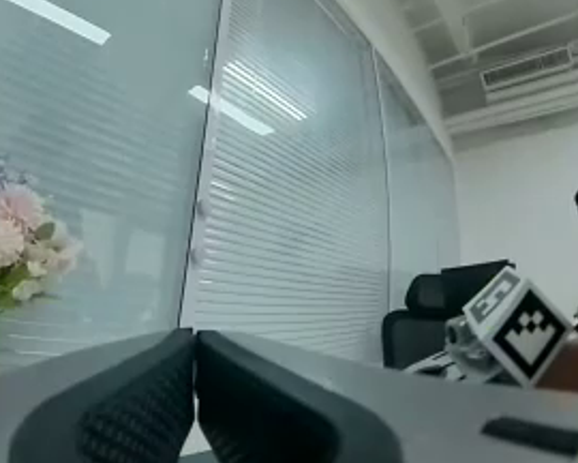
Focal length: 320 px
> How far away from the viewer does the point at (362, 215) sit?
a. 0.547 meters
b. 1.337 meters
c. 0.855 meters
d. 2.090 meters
b. 1.337 meters
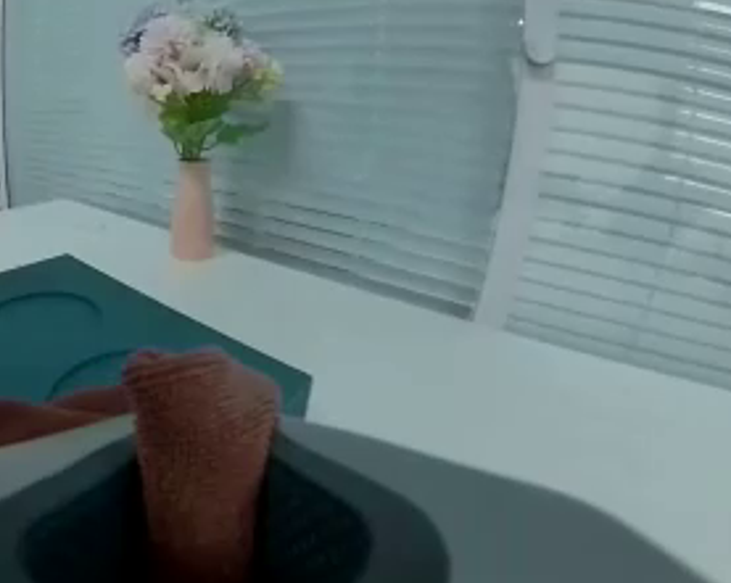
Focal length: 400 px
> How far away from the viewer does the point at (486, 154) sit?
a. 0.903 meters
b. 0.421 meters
b. 0.421 meters
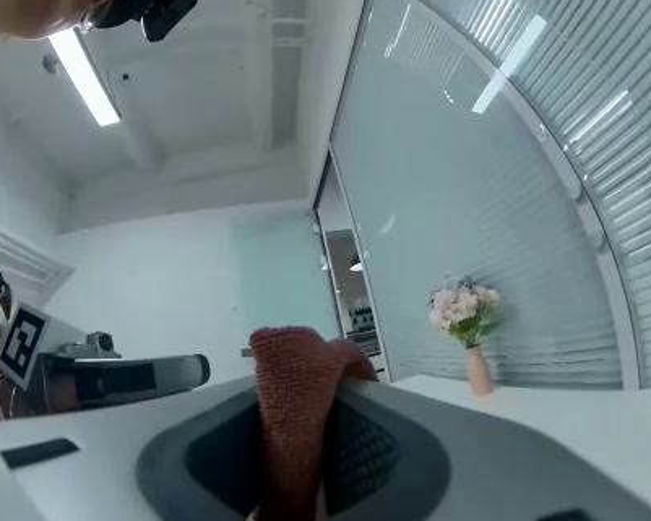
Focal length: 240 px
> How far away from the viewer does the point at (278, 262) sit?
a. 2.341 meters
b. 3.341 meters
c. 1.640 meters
a. 2.341 meters
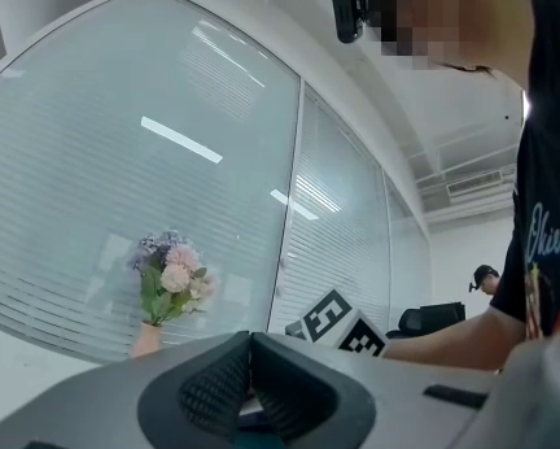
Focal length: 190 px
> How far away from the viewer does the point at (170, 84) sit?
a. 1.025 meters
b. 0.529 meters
b. 0.529 meters
